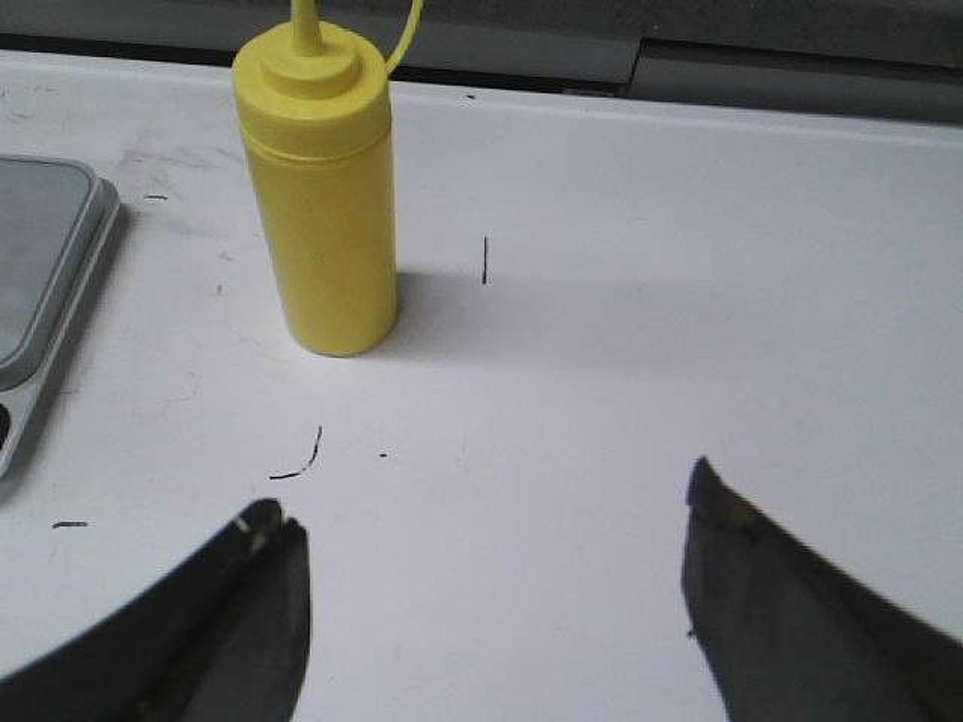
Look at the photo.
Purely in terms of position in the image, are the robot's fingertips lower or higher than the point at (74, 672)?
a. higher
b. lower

a

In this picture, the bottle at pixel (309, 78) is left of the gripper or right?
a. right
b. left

b

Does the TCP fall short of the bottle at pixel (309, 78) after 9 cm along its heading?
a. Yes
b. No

a

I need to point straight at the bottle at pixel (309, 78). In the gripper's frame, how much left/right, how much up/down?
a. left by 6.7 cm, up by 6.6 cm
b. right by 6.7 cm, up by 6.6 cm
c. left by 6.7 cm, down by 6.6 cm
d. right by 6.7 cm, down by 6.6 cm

a

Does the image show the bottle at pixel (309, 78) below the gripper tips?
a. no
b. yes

a

